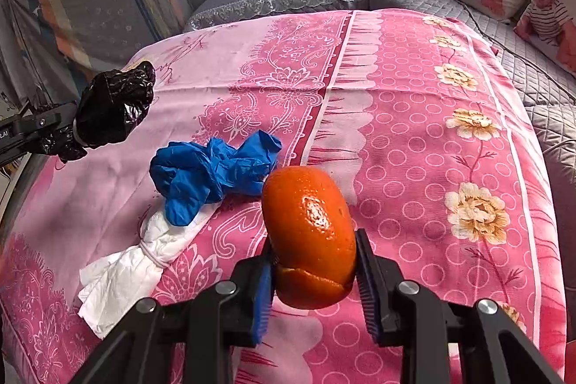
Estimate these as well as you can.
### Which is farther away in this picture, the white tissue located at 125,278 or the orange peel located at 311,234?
white tissue

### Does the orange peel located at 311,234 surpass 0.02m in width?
Yep

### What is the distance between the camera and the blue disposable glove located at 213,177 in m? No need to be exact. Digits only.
0.18

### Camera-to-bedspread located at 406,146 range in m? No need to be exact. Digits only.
0.21

